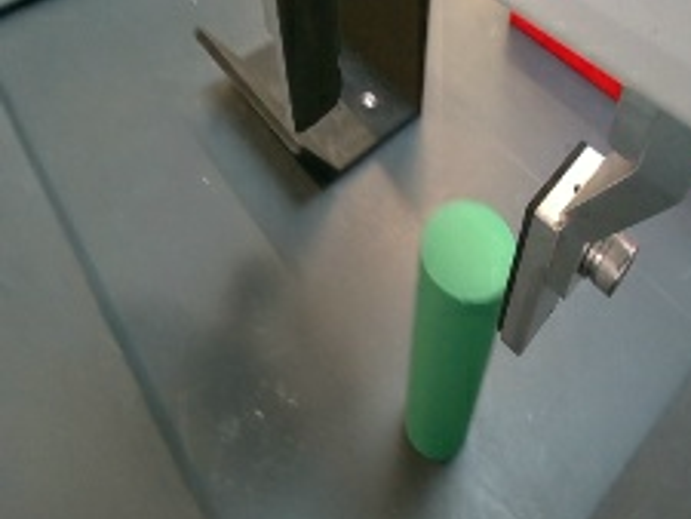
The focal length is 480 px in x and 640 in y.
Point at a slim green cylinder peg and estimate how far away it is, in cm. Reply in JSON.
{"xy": [468, 250], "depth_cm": 15.8}
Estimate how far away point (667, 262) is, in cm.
28.6
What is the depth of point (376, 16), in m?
0.33
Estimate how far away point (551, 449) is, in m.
0.23
